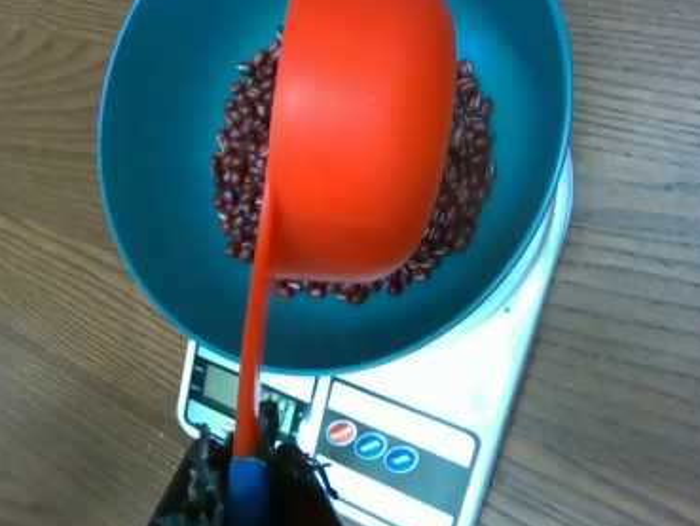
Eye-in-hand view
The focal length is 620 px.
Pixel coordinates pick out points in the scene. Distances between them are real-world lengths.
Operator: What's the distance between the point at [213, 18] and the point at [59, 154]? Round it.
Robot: 18 centimetres
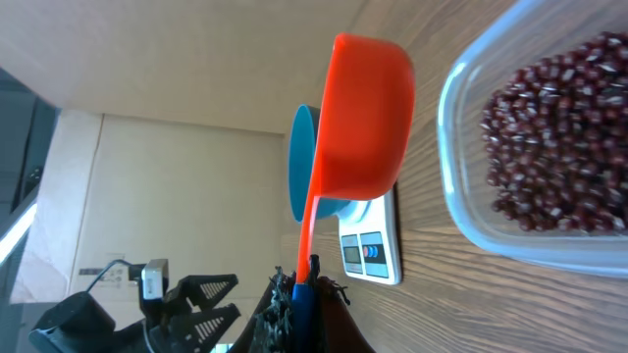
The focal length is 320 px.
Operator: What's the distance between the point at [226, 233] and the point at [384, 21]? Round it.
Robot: 92 centimetres
